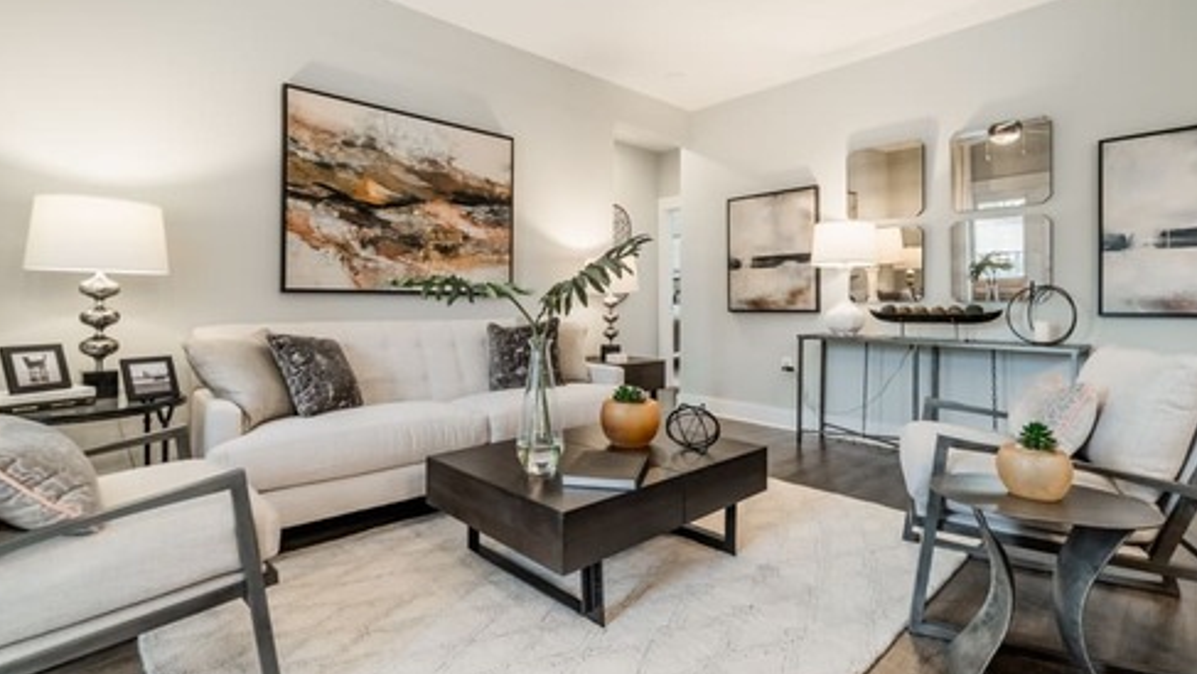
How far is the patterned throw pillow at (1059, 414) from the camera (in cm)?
208.2
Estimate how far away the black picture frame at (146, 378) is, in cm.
259.8
